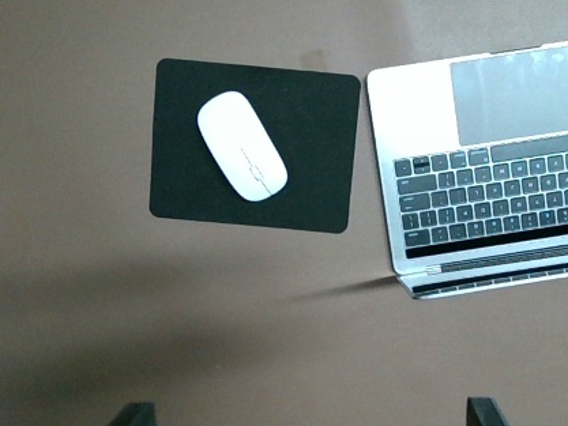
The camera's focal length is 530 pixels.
Question: If a cloth is pulled across the picture starting from the right edge, which gets covered first: the laptop or the mouse?
Answer: The laptop

Question: Which side of the mouse, left or right from the camera's view, can a gripper come in from sideways with no risk of bumping the laptop?
Answer: Left

